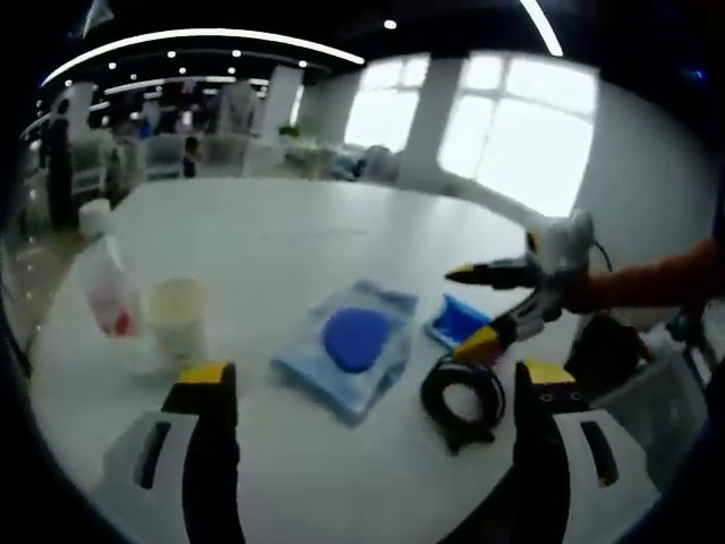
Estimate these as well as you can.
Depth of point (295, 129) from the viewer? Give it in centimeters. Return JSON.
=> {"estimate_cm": 304.5}
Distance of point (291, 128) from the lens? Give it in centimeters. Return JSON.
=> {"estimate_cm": 300.2}
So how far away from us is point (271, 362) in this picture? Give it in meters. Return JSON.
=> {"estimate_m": 0.233}
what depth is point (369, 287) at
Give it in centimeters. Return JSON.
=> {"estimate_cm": 38.0}
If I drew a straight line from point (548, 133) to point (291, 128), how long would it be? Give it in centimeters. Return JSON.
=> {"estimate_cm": 333.8}
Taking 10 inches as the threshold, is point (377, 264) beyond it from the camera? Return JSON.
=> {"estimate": true}
